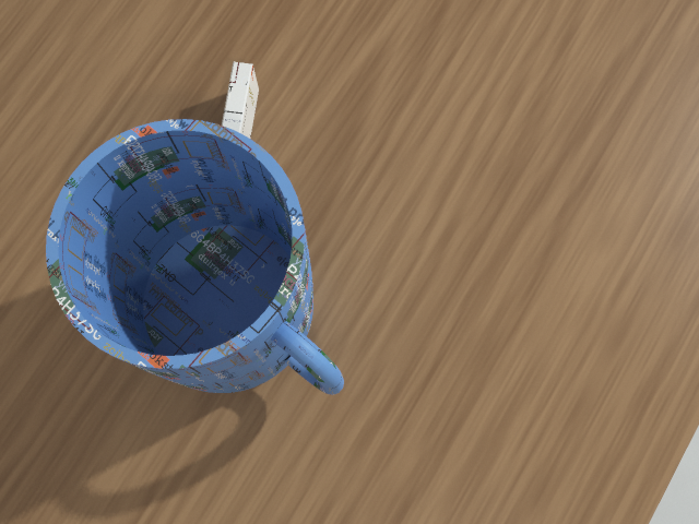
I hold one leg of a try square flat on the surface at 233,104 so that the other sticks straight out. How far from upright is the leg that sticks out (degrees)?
1
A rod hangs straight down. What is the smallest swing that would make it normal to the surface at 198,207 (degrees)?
89
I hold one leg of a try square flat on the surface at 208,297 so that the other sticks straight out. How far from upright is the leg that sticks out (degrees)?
0
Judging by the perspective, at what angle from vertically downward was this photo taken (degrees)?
14
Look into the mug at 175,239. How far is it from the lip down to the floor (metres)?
0.128
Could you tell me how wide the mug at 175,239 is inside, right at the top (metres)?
0.090
